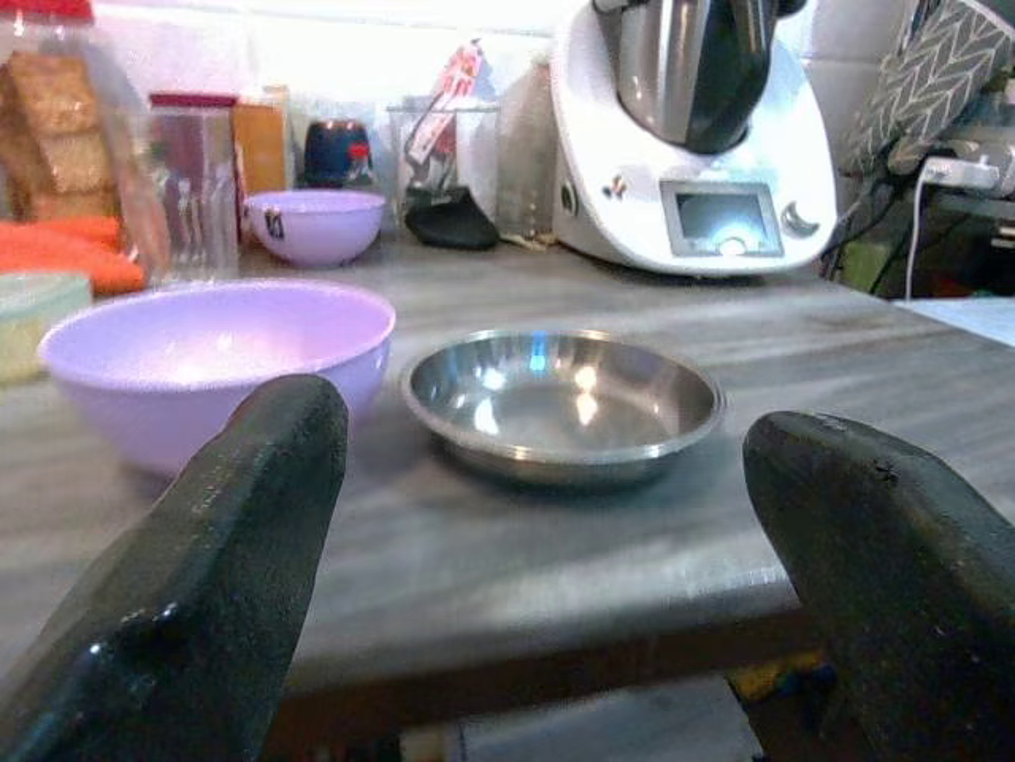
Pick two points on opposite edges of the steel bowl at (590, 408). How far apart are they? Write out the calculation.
Actual span ≈ 14.5 cm
Edge pixels: (407, 406), (721, 411)
Apparent span = √((721 − 407)² + (411 − 406)²) = 314 px
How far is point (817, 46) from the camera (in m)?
0.920
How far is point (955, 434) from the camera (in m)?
0.354
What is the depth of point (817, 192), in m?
0.669
